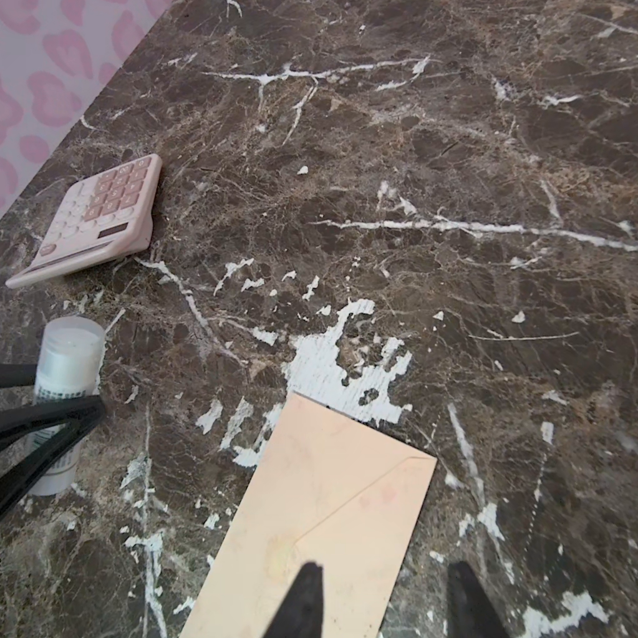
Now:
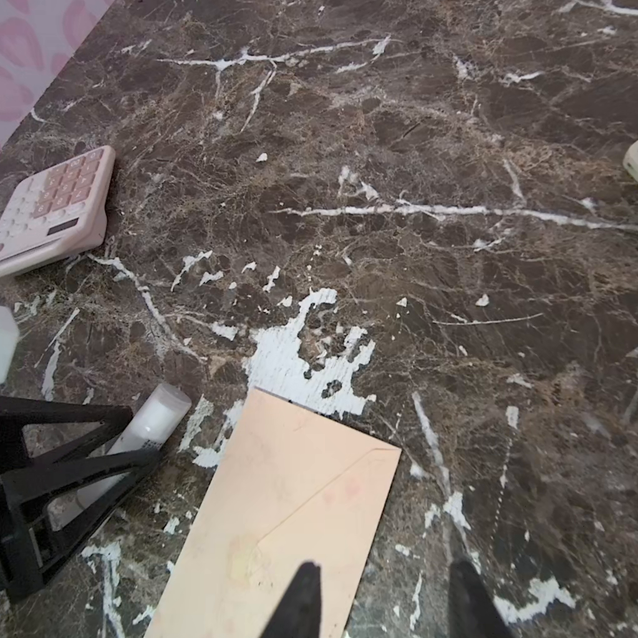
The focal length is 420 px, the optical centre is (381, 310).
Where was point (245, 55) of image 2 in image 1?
[287, 71]
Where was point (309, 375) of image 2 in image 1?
[346, 383]
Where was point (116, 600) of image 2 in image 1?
[157, 589]
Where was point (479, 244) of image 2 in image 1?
[515, 262]
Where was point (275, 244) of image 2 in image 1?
[315, 254]
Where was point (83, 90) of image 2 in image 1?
[131, 100]
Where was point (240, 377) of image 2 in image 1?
[279, 381]
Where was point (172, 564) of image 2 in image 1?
[212, 558]
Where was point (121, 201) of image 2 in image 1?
[167, 208]
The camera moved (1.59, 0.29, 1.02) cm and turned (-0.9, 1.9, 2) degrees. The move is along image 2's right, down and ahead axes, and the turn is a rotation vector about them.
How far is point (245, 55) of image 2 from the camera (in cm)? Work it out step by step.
Match in image 1: (287, 71)
Lens distortion: small, but non-square pixels can throw off triangulation
Depth ≈ 42.8 cm
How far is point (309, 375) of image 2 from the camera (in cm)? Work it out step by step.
Match in image 1: (346, 383)
Lens distortion: small
Corrected for the turn = (346, 383) rotated by (0.9, -1.9, -2) degrees = (335, 378)
Disparity in x = 335 - 309 = 26 px
Pixels from centre = 335 - 381 = -46 px
Depth = (focal length × move right - pixels from centre × move ahead) / disparity = (420 × 1.59 - (-46) × 1.02) / 26 = (667.8 - (-46.92)) / 26 = 714.72 / 26 = 27.5 cm
